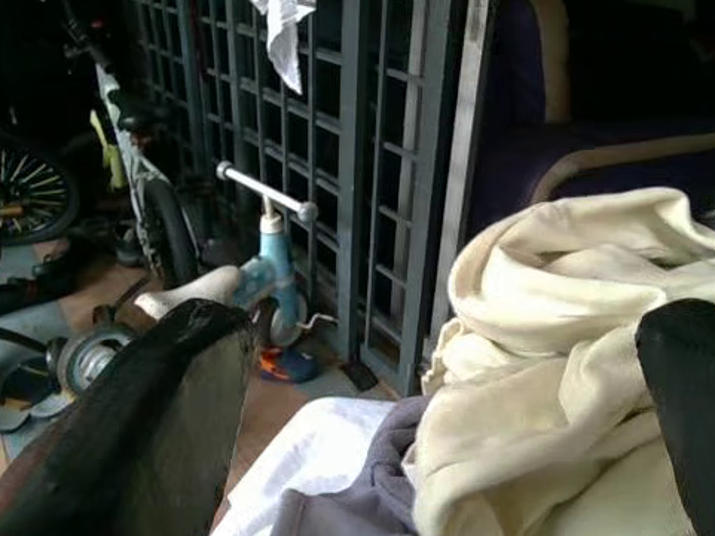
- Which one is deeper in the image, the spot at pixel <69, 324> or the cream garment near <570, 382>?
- The spot at pixel <69, 324>.
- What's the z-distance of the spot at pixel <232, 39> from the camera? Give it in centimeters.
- 156.0 centimeters.
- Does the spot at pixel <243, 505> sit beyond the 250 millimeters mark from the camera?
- Yes.
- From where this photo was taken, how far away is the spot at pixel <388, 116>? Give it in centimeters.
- 118.5 centimeters.
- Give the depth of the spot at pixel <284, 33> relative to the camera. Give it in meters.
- 1.280 meters.
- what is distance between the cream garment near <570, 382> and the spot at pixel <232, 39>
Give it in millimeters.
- 1576 millimeters.
